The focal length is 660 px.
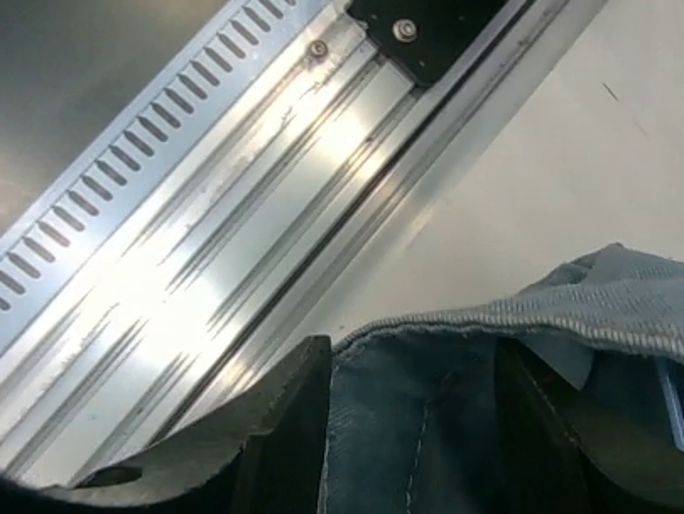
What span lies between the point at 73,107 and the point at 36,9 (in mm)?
54

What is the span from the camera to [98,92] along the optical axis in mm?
376

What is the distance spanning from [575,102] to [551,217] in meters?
0.080

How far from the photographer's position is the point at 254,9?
0.390 m

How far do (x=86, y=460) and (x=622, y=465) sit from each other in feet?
1.176

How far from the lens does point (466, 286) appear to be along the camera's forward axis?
417 millimetres

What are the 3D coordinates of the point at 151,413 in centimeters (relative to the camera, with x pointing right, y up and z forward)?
(-10.5, -8.7, 38.2)

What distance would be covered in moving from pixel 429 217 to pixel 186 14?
0.183m

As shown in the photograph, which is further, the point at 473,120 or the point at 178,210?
the point at 473,120

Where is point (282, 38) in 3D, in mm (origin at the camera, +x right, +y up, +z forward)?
(-33, 128, 393)

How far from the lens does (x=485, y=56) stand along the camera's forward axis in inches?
16.53

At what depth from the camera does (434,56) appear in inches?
15.98

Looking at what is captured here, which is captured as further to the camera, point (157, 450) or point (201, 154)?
point (201, 154)

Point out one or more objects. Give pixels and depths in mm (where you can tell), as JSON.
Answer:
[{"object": "skirt", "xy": [421, 494]}, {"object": "aluminium rail", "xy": [211, 240], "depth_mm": 387}]

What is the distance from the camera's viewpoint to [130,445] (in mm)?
380

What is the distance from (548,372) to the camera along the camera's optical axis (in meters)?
0.113

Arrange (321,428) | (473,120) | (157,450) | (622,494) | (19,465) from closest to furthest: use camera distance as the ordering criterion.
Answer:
(622,494) → (157,450) → (321,428) → (19,465) → (473,120)

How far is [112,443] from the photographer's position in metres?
0.378
